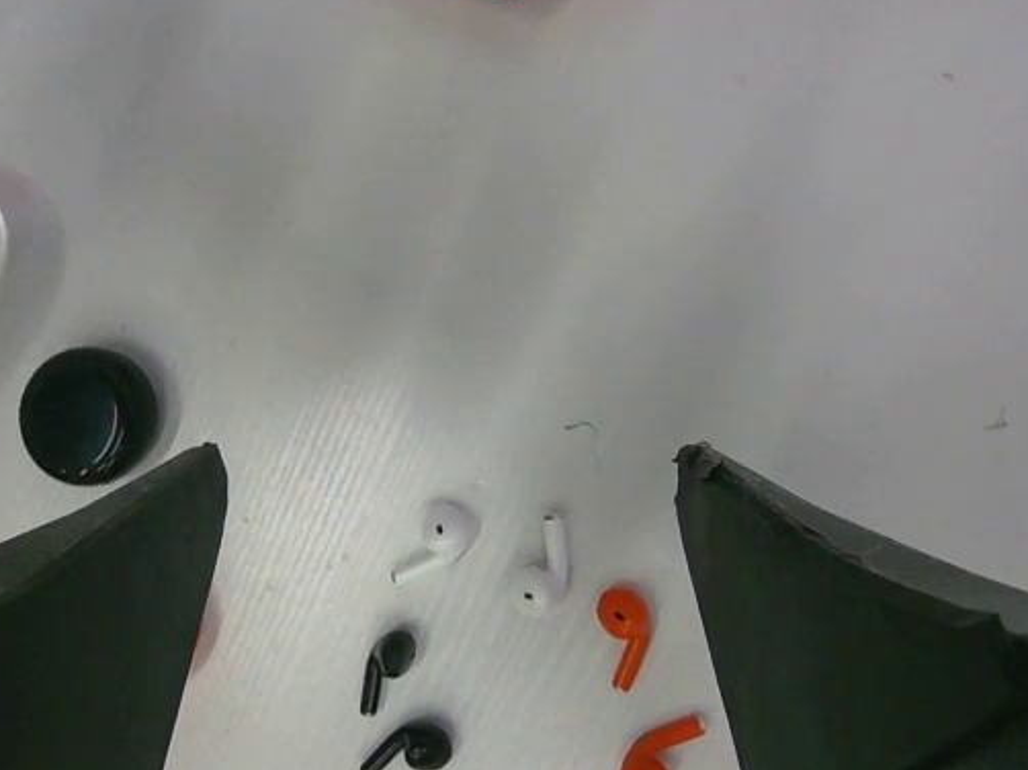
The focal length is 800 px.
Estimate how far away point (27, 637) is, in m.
0.080
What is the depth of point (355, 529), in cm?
27.2
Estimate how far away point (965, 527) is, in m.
0.239
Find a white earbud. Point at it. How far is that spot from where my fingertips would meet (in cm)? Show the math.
Where the fingertips would meet: pixel (448, 461), depth ≈ 14.9 cm
White earbud: pixel (537, 584), depth ≈ 25.6 cm
Forward = object depth − fingertip depth = 25.6 − 14.9 = 10.7 cm
Right of the fingertips ≈ 2.7 cm
Down from the fingertips ≈ 5.2 cm
Total distance = √(forward² + right² + down²) = √(10.7² + 2.7² + 5.2²) = 12.2 cm
